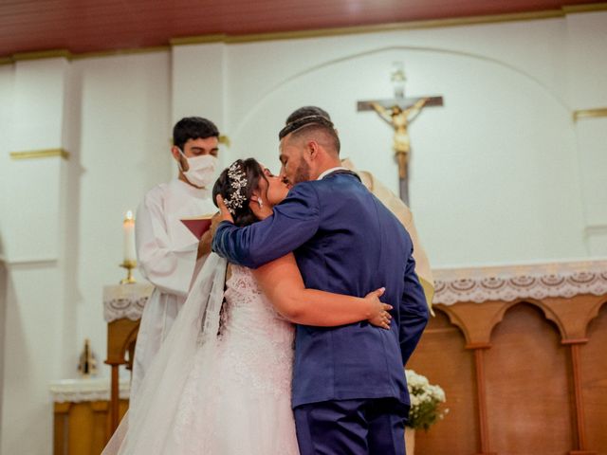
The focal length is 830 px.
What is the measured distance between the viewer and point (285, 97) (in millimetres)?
9008

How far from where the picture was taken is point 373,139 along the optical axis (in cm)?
880

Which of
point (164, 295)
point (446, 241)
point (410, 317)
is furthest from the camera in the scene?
point (446, 241)

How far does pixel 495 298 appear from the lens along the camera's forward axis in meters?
5.14

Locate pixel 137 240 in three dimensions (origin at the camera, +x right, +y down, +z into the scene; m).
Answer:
(-0.89, 0.07, 4.46)

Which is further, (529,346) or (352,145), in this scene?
(352,145)

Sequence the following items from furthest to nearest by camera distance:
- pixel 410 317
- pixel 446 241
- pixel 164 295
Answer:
pixel 446 241, pixel 164 295, pixel 410 317

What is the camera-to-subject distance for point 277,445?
290 cm

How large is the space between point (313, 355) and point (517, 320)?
2.70 metres

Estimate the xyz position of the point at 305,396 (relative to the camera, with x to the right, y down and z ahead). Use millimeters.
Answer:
(8, 566, 2791)

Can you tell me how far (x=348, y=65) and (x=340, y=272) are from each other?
6.37 m

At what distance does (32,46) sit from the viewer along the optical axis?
9.16m

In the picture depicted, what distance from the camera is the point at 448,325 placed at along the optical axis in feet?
17.4

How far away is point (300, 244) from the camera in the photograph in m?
2.86

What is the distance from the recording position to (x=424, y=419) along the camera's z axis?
456 centimetres

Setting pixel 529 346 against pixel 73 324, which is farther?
pixel 73 324

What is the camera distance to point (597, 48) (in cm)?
847

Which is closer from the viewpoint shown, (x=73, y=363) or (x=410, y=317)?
(x=410, y=317)

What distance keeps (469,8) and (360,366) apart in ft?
21.7

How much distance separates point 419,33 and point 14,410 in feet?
18.8

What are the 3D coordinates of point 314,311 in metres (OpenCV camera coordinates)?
(0.04, 0.29, 2.84)

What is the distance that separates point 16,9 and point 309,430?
269 inches

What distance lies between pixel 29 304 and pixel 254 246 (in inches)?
254
